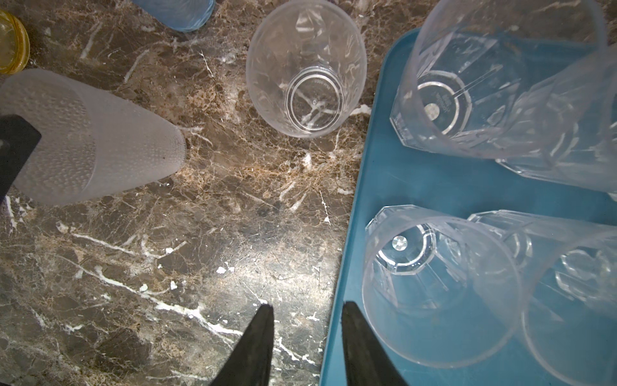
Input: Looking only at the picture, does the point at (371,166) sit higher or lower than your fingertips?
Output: In the picture, the point at (371,166) appears higher than the fingertips.
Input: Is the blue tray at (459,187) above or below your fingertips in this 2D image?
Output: The blue tray at (459,187) appears above the fingertips in the 2D image.
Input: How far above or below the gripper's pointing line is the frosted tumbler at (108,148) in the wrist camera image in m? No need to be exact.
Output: Shift 0.05m up to line up.
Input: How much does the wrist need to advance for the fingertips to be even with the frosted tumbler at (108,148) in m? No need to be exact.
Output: Approximately 0.07m.
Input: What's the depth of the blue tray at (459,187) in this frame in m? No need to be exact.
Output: That's 0.20m.
